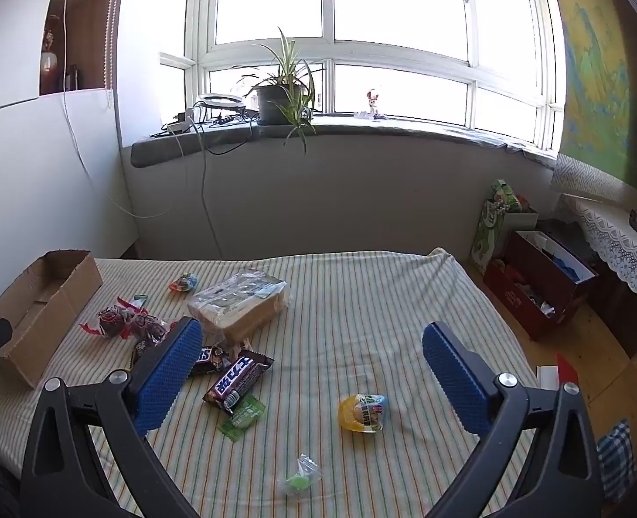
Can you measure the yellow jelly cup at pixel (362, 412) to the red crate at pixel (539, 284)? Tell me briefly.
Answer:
Around 71.7 cm, point to point.
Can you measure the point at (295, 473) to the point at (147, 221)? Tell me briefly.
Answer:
Around 85.1 cm, point to point.
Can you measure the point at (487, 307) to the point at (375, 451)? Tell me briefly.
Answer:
Around 24.1 cm, point to point.
